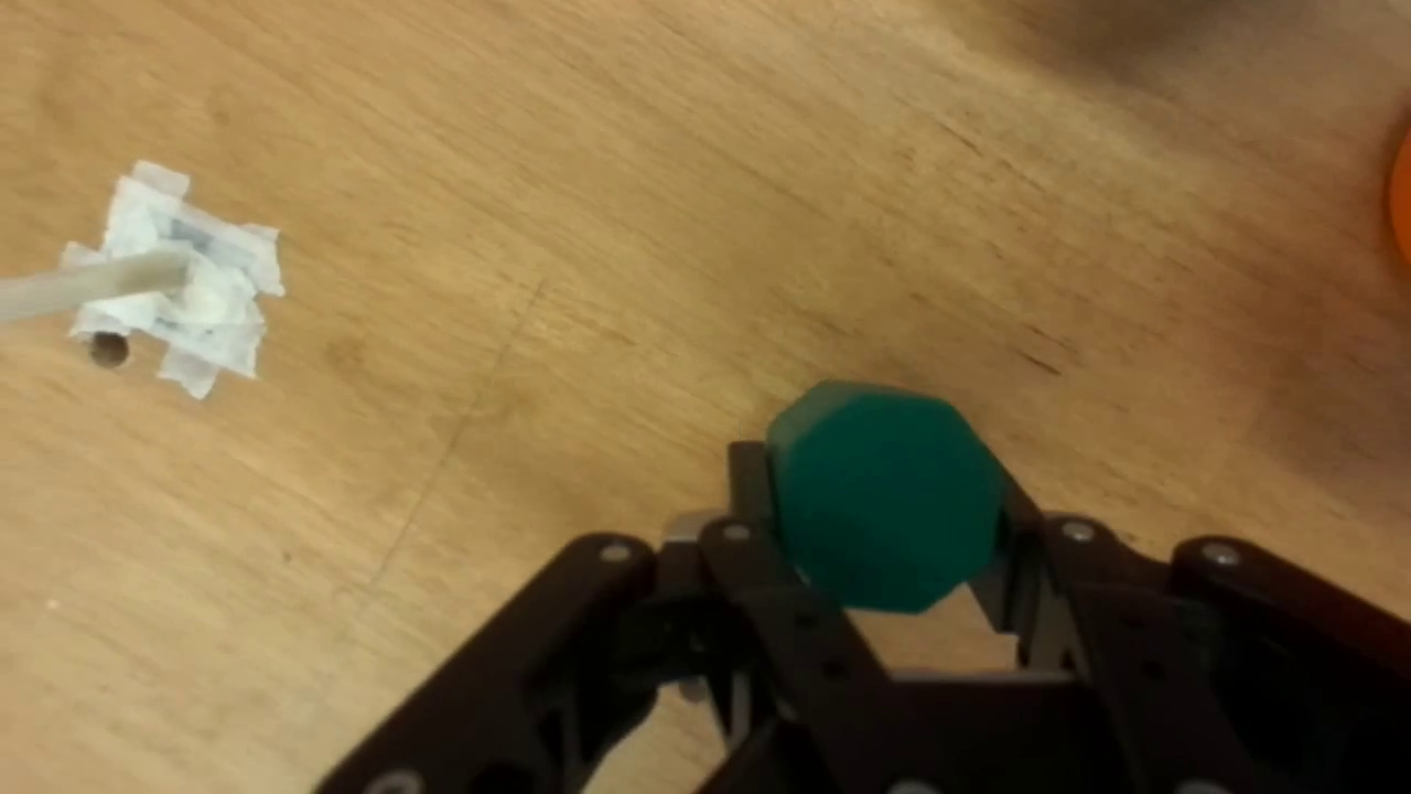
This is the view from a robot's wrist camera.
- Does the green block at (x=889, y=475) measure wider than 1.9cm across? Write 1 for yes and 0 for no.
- 1
